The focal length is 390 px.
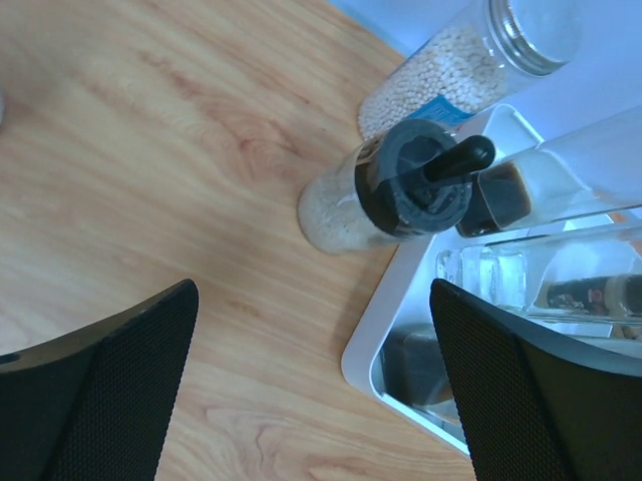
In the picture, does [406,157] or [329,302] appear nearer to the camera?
[406,157]

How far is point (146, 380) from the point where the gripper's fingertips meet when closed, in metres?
0.07

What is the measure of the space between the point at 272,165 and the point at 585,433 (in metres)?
0.25

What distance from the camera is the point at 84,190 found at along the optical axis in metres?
0.23

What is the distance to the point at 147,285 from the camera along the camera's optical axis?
0.24 meters

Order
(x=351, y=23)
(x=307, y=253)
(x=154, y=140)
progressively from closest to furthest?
(x=154, y=140)
(x=307, y=253)
(x=351, y=23)

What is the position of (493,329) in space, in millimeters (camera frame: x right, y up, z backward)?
(45, -23, -98)

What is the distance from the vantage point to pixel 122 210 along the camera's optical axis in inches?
9.50

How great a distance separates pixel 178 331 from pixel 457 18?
22.3cm

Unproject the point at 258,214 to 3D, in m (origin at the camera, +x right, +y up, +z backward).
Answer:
(-0.041, 0.017, -0.276)

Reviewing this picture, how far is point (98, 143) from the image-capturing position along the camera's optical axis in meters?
0.24

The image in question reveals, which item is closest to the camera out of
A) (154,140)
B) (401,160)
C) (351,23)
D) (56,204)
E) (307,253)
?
(401,160)

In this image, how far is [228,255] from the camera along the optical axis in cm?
26.4

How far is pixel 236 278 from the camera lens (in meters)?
0.26

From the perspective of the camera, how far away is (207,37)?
279mm

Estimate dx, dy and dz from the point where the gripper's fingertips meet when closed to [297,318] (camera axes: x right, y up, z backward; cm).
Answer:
(-1.3, -3.6, -12.8)

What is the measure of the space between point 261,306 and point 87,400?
0.623ft

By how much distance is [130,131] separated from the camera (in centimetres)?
24.9

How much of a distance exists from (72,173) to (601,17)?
38.5 cm

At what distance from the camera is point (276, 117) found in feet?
0.96

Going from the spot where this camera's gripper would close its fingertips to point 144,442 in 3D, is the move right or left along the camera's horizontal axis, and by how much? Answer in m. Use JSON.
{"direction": "left", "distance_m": 0.046}

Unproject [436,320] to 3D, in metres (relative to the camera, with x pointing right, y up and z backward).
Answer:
(0.044, -0.030, -0.142)

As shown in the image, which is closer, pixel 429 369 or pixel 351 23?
pixel 429 369

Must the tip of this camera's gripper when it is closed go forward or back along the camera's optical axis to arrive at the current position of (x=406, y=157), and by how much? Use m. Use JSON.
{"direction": "forward", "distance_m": 0.047}

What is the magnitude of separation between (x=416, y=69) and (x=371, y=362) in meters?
0.19

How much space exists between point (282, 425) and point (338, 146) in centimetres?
21.0
